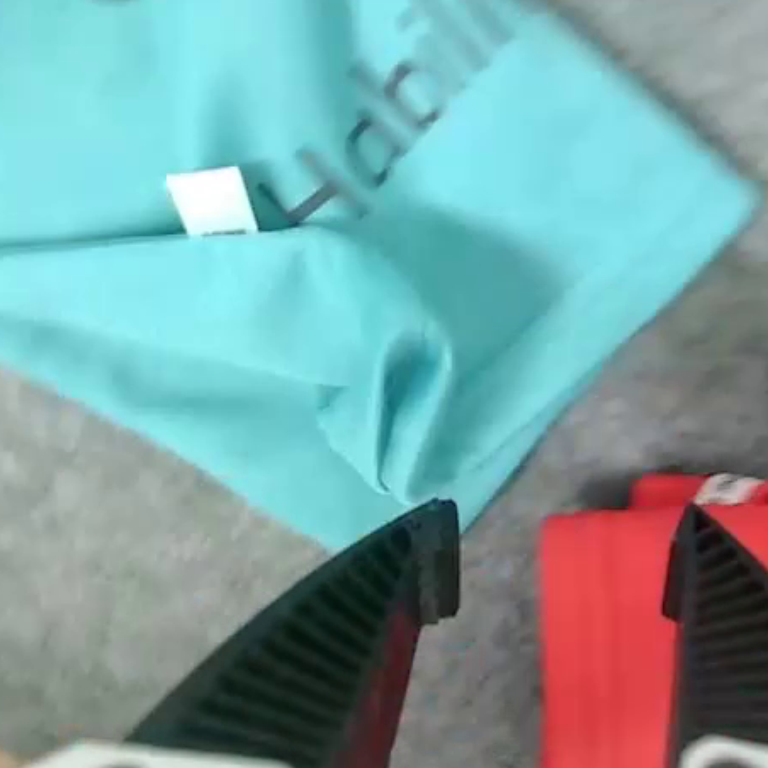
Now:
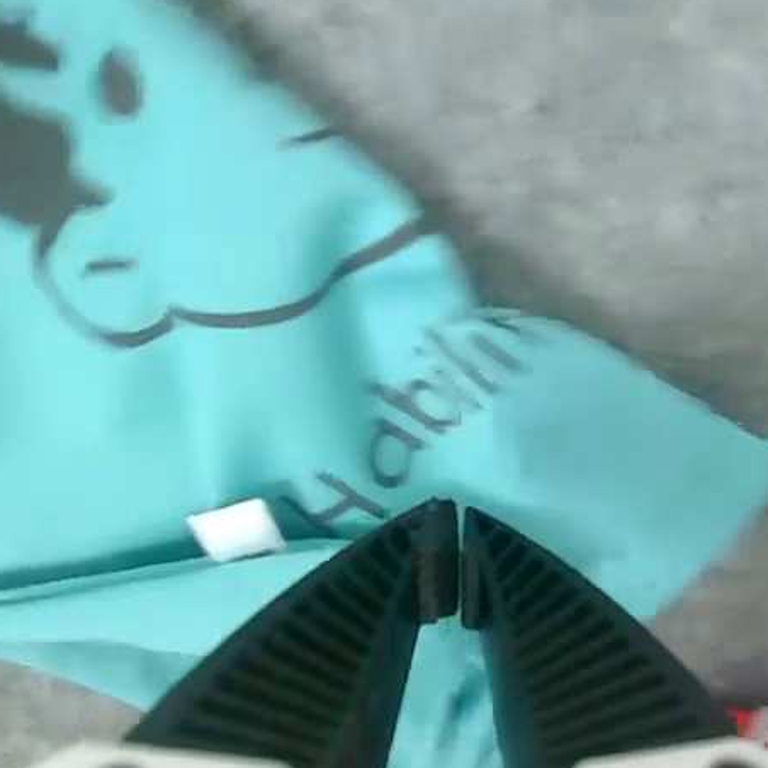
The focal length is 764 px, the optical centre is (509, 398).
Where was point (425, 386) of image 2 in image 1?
[411, 68]
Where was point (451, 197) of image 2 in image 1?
out of view
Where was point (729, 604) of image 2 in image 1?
[692, 367]
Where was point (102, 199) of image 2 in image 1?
out of view
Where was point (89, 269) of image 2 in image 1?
out of view
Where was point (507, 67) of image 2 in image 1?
out of view
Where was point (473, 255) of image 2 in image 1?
out of view
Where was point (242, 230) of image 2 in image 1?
out of view
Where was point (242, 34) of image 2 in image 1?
out of view
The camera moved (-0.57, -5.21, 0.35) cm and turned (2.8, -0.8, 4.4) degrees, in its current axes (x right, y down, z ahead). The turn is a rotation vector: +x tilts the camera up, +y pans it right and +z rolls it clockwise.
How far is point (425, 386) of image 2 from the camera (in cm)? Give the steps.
In image 1: (411, 68)
Lens distortion: small
Without the rotation = (411, 68) rotated by (-2.8, 0.8, -4.4) degrees = (401, 120)
Disparity in y = 120 − 386 = -266 px
Pixels from centre = 120 − 398 = -278 px
Depth = (focal length × move down − pixels from centre × move ahead) ÷ disparity = (764 × (-5.21) − (-278) × 0.35) ÷ (-266) = (-3980.44 − (-97.3)) ÷ (-266) = -3883.14 ÷ (-266) = 14.6 cm
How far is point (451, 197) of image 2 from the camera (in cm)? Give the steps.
In image 1: out of view, so can't triangulate
Estimated depth ≈ 15.0 cm
